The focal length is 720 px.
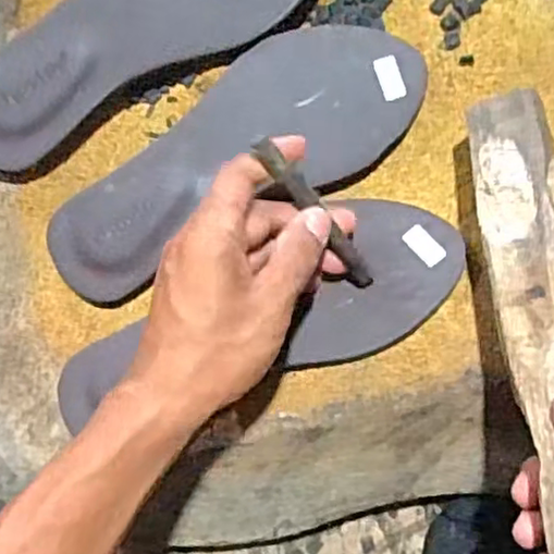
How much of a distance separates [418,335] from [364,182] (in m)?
0.101

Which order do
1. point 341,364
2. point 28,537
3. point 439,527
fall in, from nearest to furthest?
point 28,537 < point 341,364 < point 439,527

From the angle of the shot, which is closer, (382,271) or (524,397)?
(524,397)

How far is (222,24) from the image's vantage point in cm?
42.1

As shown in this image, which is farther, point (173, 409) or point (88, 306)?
point (88, 306)

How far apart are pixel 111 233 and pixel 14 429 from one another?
0.426ft

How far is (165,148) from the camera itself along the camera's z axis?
431 mm

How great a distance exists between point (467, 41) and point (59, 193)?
26.5 centimetres

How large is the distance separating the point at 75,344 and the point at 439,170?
243mm

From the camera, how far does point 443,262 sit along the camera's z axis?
0.403 m

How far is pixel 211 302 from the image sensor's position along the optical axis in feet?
1.077

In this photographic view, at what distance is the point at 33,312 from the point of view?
1.445ft

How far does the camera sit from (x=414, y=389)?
1.322 ft

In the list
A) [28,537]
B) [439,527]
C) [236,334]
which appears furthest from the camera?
[439,527]

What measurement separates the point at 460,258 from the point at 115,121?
227 millimetres

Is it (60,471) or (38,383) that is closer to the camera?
(60,471)

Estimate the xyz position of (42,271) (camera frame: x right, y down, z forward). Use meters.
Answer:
(-0.144, -0.003, 0.443)

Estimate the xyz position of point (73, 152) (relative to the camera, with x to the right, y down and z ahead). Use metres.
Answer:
(-0.126, -0.077, 0.445)

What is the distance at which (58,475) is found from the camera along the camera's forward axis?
12.01 inches

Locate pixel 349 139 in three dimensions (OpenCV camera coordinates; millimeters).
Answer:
(43, -81, 423)

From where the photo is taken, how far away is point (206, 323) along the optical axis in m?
0.328

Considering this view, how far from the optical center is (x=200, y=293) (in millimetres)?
329

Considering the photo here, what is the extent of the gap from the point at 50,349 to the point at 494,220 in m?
0.270
